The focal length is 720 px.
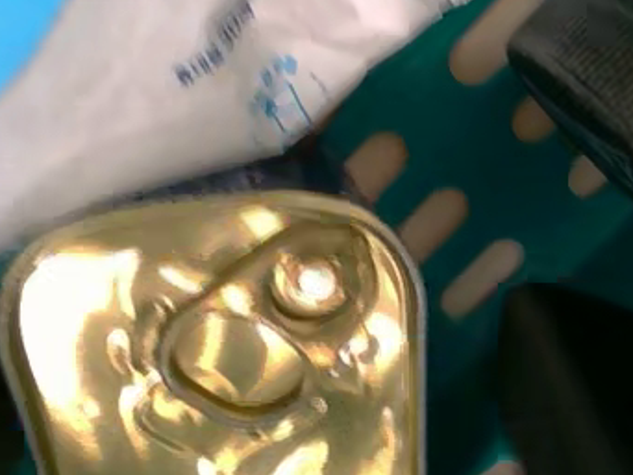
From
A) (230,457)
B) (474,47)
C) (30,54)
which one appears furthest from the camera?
(474,47)

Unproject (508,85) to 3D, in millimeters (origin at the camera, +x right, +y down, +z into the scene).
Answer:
(37, -29, 137)

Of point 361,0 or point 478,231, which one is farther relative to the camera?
point 478,231

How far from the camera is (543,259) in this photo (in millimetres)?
152

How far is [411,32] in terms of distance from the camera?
3.99 inches

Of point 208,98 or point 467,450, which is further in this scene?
point 467,450

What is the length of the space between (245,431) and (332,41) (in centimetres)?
5.7

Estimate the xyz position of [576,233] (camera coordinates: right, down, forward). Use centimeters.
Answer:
(5.4, -0.1, 14.8)

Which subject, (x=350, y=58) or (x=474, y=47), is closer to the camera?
(x=350, y=58)

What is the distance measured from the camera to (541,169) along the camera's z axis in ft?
0.472

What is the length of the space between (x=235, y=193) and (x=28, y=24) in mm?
31

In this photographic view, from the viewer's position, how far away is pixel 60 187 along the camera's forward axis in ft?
0.298

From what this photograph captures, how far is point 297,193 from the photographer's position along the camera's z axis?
0.093m

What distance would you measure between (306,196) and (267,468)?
44mm

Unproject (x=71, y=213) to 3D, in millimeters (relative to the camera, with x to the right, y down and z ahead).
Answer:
(-32, -3, 93)

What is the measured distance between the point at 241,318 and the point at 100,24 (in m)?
0.041

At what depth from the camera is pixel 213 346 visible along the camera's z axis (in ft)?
0.326

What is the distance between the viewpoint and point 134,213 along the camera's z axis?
0.298 ft

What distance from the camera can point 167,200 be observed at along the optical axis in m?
0.092

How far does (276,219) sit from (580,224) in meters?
0.080

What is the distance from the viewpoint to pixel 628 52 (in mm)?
89

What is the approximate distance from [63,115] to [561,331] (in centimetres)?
7.2

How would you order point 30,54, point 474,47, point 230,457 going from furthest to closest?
point 474,47
point 230,457
point 30,54
